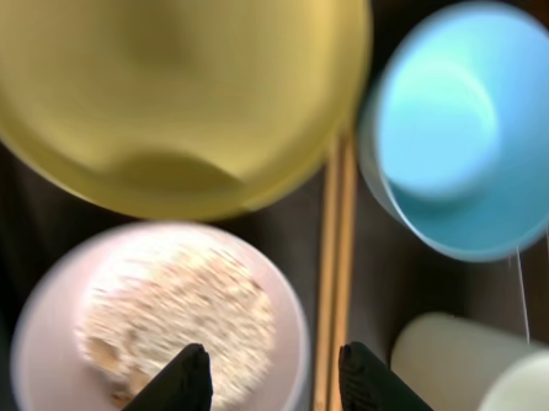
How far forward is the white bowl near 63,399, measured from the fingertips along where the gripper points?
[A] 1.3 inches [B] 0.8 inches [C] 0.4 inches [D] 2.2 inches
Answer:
[D]
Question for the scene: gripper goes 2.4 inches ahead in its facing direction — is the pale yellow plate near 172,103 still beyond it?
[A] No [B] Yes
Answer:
[B]
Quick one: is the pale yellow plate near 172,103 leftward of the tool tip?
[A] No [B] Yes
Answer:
[B]
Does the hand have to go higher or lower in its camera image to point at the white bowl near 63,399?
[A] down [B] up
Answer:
[A]
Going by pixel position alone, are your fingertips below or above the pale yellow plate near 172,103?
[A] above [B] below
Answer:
[B]
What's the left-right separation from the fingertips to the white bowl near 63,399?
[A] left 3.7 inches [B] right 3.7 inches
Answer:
[A]
